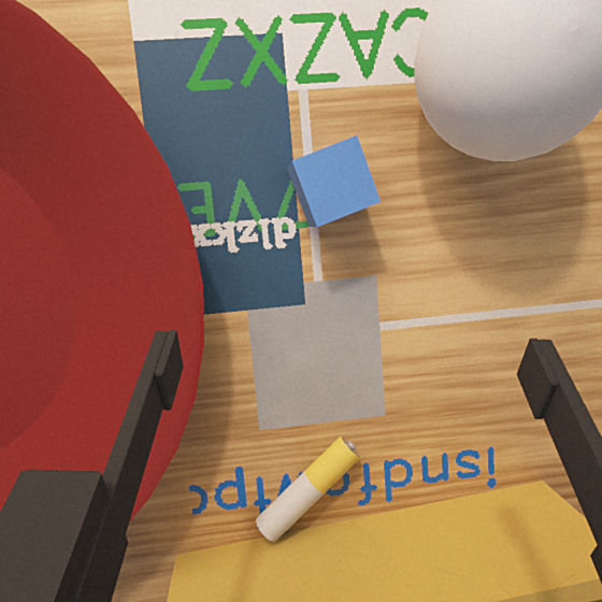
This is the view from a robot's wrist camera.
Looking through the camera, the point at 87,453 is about 17.4 centimeters away.
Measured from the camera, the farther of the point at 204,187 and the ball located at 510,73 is the point at 204,187.
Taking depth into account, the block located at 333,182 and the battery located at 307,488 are 10.6 centimeters apart.
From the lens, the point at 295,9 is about 17.3 centimeters away.
